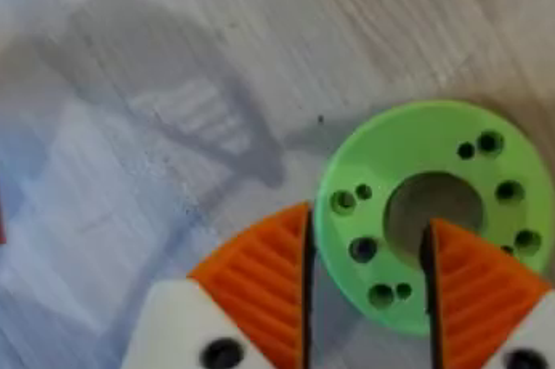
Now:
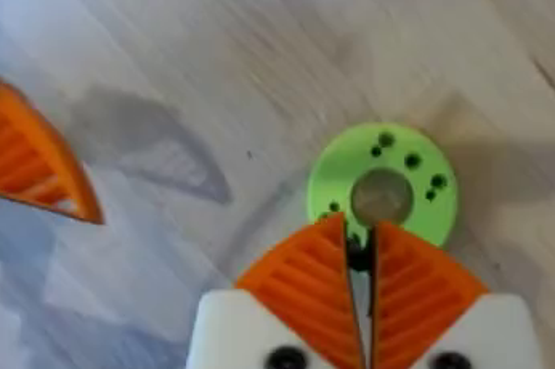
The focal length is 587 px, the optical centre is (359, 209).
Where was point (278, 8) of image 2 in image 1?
out of view
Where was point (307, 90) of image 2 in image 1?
[424, 34]
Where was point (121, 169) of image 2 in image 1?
[126, 113]
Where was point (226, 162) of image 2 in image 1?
[284, 127]
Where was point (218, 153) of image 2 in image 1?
[274, 110]
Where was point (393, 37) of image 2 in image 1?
out of view
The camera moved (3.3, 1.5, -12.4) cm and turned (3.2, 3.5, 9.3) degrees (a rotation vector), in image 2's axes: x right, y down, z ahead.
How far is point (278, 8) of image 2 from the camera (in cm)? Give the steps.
In image 1: out of view, so can't triangulate
Depth by eye: about 34.7 cm
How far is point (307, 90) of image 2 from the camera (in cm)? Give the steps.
In image 1: (424, 34)
Lens distortion: small
Without the rotation = (424, 34) rotated by (-3.2, -3.5, -9.3) degrees = (361, 64)
Disparity in x = 361 - 307 = 54 px
Pixels from centre = 361 - 359 = 2 px
Depth = (focal length * move right - pixels from centre * move ahead) / disparity = (587 * 3.3 - 2 * (-12.4)) / 54 = (1937.1 - (-24.8)) / 54 = 1961.9 / 54 = 36.3 cm
